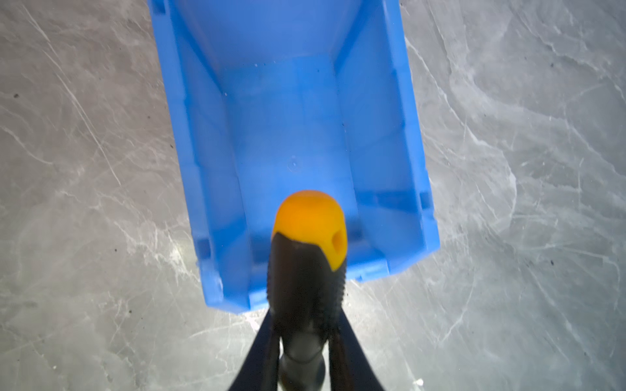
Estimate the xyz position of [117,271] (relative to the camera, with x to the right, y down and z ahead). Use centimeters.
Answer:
(-19.7, 7.7, 22.6)

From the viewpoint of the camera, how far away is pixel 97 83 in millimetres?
222

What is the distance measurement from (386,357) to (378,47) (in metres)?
0.304

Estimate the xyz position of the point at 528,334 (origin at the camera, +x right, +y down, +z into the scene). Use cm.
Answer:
(28.5, 17.2, 28.3)

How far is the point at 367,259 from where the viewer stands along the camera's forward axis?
205 mm

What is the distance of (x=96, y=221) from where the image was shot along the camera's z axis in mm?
223

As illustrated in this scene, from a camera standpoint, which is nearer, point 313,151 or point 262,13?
point 262,13

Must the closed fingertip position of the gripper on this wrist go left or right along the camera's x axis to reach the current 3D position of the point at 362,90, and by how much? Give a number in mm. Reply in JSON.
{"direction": "right", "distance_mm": 48}

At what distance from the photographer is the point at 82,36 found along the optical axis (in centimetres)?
22.0

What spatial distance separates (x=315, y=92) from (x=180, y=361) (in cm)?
30.9

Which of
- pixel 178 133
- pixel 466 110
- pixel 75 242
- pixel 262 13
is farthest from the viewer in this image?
pixel 466 110

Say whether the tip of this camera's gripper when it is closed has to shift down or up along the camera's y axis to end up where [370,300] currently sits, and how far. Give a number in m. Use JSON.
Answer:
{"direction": "down", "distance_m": 0.069}

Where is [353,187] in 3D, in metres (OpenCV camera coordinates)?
(0.052, -0.005, 0.250)

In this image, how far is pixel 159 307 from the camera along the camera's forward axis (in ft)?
0.760

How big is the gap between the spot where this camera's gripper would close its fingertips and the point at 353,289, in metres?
0.180

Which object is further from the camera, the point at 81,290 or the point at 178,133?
the point at 81,290

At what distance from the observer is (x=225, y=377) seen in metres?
0.240

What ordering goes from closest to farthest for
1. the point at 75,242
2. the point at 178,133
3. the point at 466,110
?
the point at 178,133 < the point at 75,242 < the point at 466,110

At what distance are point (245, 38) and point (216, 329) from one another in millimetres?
276

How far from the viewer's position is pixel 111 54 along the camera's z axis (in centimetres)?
22.3

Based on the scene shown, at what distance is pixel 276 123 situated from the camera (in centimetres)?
24.0

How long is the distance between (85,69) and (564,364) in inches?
25.82

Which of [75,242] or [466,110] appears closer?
[75,242]

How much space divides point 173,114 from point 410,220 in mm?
163

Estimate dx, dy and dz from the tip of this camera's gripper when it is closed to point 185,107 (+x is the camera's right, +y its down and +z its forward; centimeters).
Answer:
(-7.1, -9.7, 3.4)

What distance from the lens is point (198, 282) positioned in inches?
9.28
